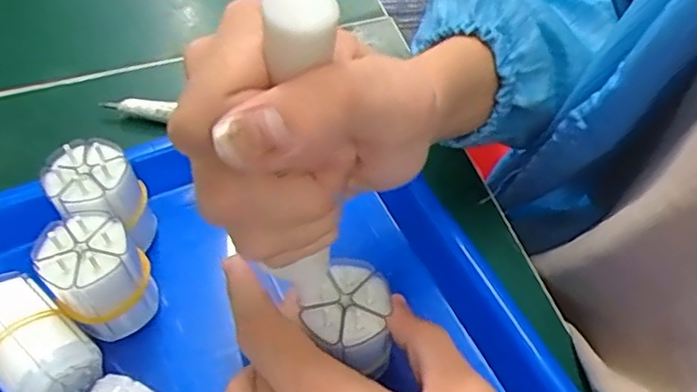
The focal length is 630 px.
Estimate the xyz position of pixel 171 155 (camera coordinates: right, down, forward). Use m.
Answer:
(-0.098, -0.023, 0.348)

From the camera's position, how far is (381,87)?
0.171 m

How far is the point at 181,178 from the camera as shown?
14.06 inches

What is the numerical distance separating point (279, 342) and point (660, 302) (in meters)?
0.148

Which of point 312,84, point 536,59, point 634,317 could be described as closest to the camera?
point 312,84

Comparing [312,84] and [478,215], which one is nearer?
[312,84]

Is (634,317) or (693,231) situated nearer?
(693,231)

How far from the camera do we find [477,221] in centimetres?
36.3

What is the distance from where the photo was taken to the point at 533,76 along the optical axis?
29.9cm

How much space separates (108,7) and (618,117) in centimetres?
35.0

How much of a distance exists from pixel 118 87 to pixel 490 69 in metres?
0.250

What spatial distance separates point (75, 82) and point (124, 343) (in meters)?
0.193

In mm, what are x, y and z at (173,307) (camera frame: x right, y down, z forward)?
(-94, 60, 336)

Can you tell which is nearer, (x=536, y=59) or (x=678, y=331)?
(x=678, y=331)

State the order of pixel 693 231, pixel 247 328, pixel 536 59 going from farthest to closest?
1. pixel 536 59
2. pixel 247 328
3. pixel 693 231

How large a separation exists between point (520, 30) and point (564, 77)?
1.69 inches

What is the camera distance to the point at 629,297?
26.4 cm

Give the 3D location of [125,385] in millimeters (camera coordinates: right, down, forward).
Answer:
(-90, 77, 253)

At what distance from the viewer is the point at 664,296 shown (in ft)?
0.788

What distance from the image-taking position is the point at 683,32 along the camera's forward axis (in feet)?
0.725

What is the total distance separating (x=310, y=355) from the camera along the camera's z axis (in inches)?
8.70

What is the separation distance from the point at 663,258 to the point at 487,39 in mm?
122

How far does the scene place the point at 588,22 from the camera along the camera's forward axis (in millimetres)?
324
